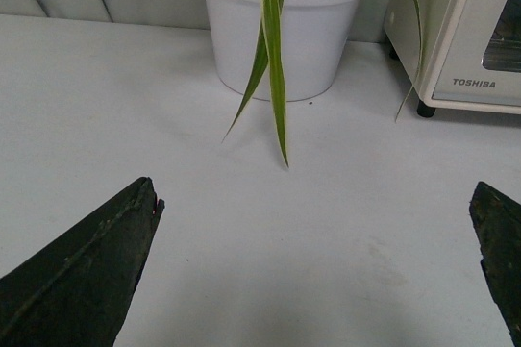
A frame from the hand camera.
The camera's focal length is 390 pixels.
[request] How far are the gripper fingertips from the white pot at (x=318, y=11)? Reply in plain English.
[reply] Straight-line range from the fingertips to the white pot: 267 millimetres.
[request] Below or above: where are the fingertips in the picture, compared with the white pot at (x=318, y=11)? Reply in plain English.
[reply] The fingertips appear below the white pot at (x=318, y=11) in the picture.
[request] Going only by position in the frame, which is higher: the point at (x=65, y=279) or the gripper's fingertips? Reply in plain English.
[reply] The gripper's fingertips are higher in the frame.
